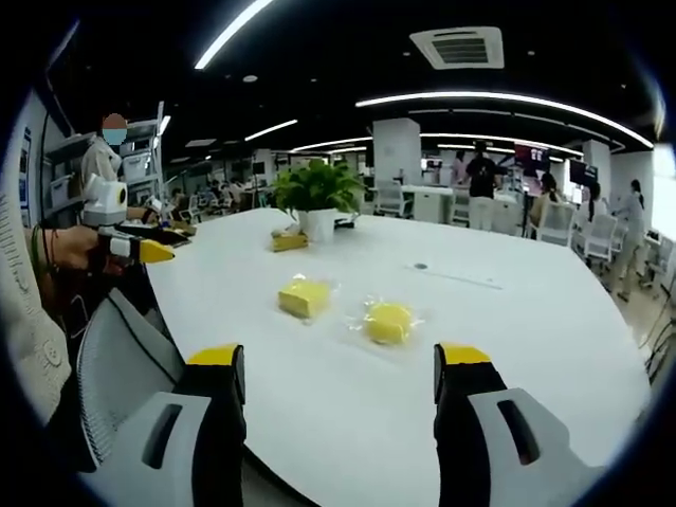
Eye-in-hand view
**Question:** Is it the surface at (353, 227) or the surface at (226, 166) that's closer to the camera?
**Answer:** surface at (353, 227)

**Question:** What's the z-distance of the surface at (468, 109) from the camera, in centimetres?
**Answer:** 375

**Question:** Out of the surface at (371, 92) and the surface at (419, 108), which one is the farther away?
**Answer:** surface at (419, 108)

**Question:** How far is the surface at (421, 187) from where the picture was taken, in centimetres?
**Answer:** 324

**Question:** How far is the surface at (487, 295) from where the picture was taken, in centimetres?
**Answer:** 44

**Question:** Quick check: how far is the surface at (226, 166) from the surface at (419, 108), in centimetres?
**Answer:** 526

